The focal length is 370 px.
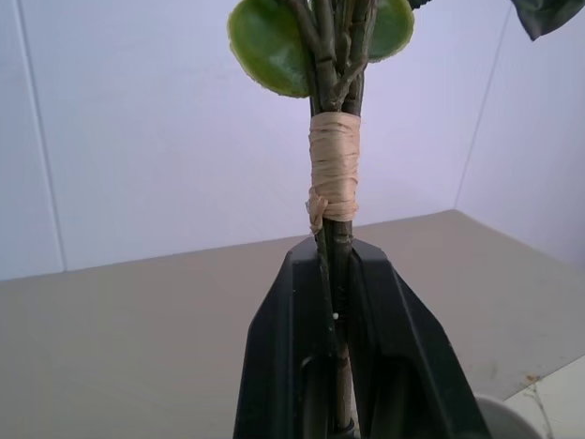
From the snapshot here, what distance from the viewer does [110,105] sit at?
424 mm

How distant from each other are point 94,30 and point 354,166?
423mm

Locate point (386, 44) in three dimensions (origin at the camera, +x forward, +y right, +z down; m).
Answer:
(0.089, 0.023, -0.042)

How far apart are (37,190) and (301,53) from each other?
448mm

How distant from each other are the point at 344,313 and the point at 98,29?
1.437ft

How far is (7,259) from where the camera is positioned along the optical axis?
433 millimetres

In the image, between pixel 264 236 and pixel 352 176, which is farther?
pixel 264 236

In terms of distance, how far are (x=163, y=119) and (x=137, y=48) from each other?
84 mm

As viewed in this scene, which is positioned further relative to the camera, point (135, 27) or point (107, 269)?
point (107, 269)

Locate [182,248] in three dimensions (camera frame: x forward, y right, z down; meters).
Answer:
(0.543, -0.162, 0.042)

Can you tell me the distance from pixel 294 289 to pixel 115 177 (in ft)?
1.471

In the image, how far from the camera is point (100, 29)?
0.391m

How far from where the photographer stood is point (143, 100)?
44.0 centimetres

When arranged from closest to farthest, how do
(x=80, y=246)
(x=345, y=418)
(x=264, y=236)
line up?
(x=345, y=418)
(x=80, y=246)
(x=264, y=236)

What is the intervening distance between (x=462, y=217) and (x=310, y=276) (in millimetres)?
883

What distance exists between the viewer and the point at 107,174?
452 millimetres

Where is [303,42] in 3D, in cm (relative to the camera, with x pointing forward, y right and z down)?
(8.4, 0.2, -4.0)

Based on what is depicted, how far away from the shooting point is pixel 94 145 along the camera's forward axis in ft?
1.417

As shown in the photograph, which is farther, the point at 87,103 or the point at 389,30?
the point at 87,103

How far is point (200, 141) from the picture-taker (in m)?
0.495

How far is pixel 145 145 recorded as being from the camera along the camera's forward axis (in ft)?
1.514

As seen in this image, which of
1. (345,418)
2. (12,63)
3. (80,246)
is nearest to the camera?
(345,418)

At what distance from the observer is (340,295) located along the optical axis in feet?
0.278
